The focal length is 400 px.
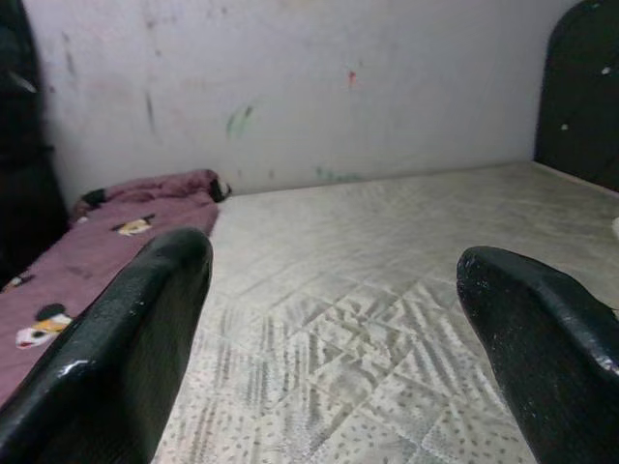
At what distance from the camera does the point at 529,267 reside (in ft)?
0.260

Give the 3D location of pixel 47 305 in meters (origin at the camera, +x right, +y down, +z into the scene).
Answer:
(-0.573, 0.165, 0.850)

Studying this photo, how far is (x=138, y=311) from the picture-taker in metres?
0.065

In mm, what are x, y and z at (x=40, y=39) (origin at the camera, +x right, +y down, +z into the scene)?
(-886, -624, 1281)

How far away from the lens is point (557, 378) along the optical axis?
6.6 cm

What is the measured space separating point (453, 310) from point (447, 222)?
16.50 inches

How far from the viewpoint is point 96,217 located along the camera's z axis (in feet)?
4.298

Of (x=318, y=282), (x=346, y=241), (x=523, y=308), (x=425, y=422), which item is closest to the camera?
(x=523, y=308)

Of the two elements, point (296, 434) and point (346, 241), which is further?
point (346, 241)

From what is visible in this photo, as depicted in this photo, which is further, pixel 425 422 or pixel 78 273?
pixel 78 273

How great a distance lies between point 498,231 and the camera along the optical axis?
40.04 inches

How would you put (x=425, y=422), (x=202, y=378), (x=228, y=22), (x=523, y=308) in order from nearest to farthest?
1. (x=523, y=308)
2. (x=425, y=422)
3. (x=202, y=378)
4. (x=228, y=22)

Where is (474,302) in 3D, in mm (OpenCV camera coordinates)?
(39, 17, 94)

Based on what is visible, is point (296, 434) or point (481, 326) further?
point (296, 434)

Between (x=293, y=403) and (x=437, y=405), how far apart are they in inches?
8.05

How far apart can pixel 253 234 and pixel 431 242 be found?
501 mm

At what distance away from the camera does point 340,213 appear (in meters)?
1.242

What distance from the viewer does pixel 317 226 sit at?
1161 millimetres

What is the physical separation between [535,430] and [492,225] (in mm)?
1076

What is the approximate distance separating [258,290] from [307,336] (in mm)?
199

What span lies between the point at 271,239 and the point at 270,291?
26.9 centimetres

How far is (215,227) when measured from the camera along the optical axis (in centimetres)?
122.9

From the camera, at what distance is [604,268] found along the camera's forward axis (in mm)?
815
